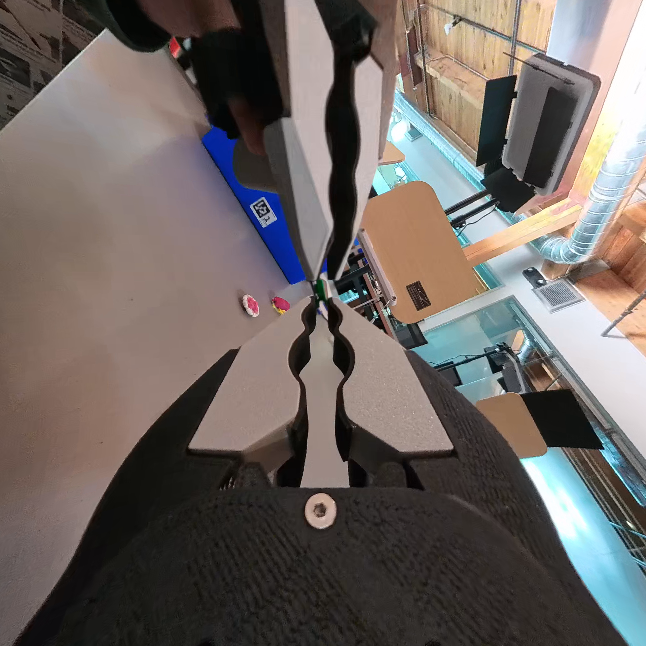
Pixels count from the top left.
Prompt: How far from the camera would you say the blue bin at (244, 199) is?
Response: 44.6 cm.

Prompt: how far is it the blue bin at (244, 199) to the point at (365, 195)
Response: 37.2 cm.

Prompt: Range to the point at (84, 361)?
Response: 14.4 cm.

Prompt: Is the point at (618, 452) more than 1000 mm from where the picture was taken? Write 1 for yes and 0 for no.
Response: 1

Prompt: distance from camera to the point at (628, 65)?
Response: 182.0 cm.

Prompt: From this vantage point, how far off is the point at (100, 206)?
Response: 19.4 cm.

